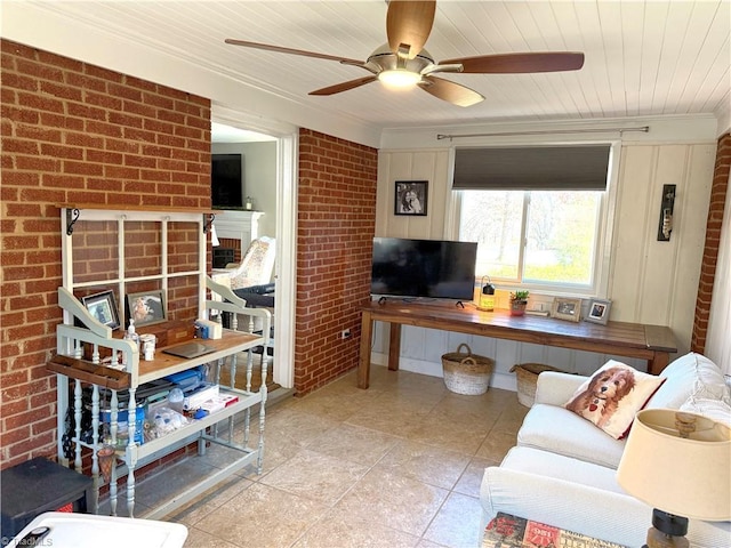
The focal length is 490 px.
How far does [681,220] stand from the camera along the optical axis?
147 inches

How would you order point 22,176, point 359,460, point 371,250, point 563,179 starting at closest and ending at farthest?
point 22,176, point 359,460, point 563,179, point 371,250

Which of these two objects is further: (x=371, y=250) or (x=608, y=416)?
(x=371, y=250)

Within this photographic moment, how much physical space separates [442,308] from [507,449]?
1.32m

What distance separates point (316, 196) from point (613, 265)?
2487 mm

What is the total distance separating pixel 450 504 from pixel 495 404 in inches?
62.2

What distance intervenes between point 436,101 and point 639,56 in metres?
1.39

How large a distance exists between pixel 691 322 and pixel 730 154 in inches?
49.5

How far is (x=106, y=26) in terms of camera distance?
221 centimetres

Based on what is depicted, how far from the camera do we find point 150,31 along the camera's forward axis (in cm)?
229

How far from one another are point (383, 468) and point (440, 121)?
2.86 metres

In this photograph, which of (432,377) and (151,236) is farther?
(432,377)

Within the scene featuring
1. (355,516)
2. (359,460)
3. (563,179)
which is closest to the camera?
(355,516)

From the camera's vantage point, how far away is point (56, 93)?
6.96ft

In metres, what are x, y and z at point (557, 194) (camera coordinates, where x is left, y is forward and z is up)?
(-1.65, 4.20, 0.68)

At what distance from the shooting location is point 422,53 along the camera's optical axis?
6.25 feet

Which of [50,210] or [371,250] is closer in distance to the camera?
[50,210]

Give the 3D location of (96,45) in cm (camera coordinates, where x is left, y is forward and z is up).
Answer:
(122, 221, 104)

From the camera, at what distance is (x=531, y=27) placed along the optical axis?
2.09 metres

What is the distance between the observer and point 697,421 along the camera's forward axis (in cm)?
138

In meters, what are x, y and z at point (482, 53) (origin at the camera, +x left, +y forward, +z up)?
(-0.58, 2.43, 1.10)

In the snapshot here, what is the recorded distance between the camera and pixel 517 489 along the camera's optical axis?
5.68 feet

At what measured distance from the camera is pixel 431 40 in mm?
2256
